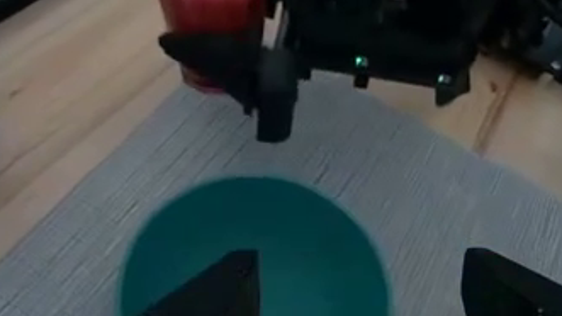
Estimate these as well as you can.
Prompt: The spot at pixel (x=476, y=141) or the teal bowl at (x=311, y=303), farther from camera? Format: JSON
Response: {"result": "spot at pixel (x=476, y=141)"}

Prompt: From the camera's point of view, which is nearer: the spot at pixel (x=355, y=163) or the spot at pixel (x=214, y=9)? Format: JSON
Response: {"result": "spot at pixel (x=214, y=9)"}

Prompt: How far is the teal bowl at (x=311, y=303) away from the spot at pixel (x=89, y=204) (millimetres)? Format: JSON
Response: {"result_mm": 168}

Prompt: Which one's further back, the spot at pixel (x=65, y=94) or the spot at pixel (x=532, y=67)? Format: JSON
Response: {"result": "spot at pixel (x=532, y=67)"}

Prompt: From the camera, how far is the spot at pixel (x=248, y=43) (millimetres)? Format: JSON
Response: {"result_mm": 363}

